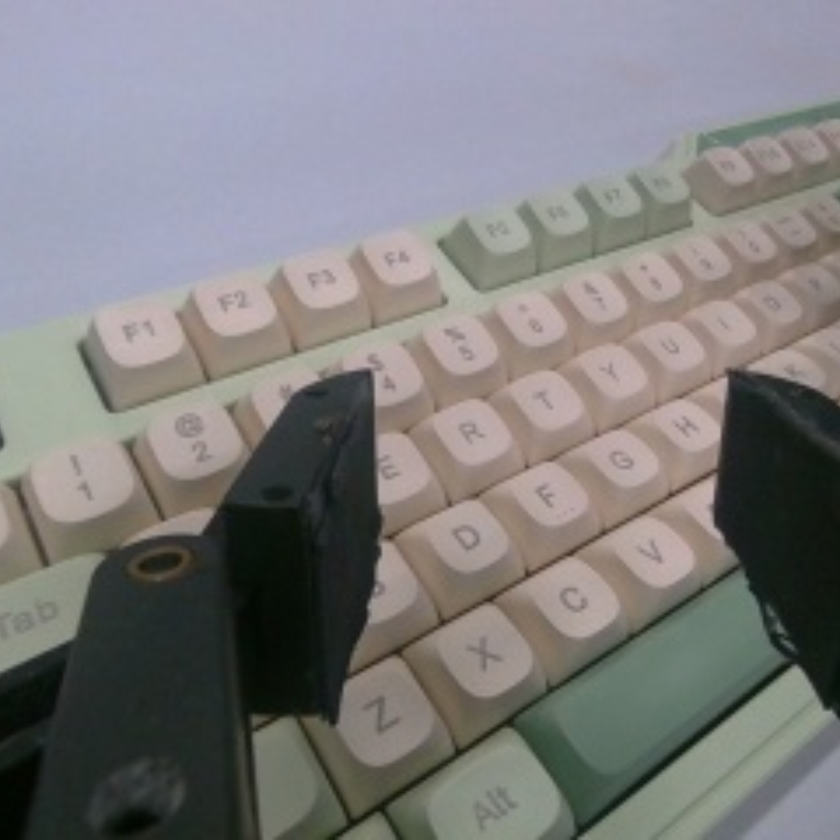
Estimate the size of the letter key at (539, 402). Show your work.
Physical size ~ 1.8 cm
Edge pixels: (526, 376), (564, 451)
Size in pixels = sqrt((564 - 526)**2 + (451 - 376)**2) = 84 px
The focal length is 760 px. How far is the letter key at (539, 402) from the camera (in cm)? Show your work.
Distance = focal length * physical size / size in pixels = 760 * 1.8 / 84 = 16.3 cm
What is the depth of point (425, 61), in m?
0.324
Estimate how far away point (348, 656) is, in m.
0.082
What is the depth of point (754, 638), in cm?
13.2
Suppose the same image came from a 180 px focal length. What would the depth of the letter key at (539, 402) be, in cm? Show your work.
Distance = focal length * physical size / size in pixels = 180 * 1.8 / 84 = 3.9 cm
